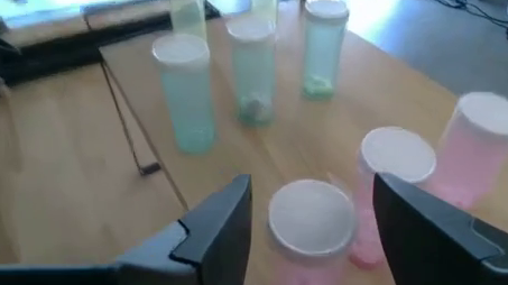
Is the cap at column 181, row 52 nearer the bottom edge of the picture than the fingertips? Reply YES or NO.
NO
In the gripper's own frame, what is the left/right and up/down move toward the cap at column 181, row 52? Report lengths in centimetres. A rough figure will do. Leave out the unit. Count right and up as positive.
(-6, 3)
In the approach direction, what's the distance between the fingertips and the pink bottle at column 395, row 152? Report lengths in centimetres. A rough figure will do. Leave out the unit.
3
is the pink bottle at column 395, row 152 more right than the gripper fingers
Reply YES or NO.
YES
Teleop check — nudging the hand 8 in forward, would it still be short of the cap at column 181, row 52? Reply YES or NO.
NO
